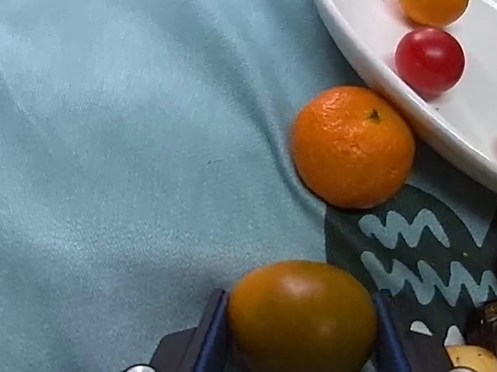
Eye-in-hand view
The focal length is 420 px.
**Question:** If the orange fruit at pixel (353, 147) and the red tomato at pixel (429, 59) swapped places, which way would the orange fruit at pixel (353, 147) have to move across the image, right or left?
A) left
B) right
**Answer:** B

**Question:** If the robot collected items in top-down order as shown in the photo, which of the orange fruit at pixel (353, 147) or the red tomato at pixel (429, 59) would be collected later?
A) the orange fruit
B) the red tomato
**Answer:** A

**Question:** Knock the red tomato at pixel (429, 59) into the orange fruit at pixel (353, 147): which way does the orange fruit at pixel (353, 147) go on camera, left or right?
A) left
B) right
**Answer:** A

